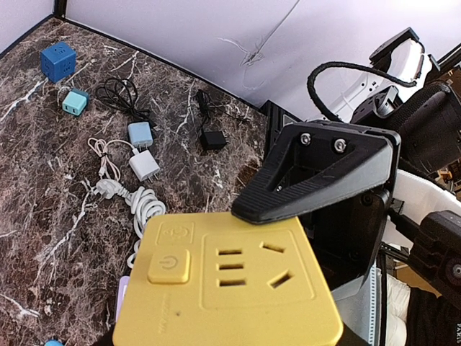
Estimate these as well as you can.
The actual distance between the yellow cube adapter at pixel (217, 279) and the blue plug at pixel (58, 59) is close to 53 cm.
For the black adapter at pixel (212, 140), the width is 4 cm.
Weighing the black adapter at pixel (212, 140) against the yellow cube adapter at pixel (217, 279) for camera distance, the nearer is the yellow cube adapter.
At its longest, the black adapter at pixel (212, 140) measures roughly 6 cm.
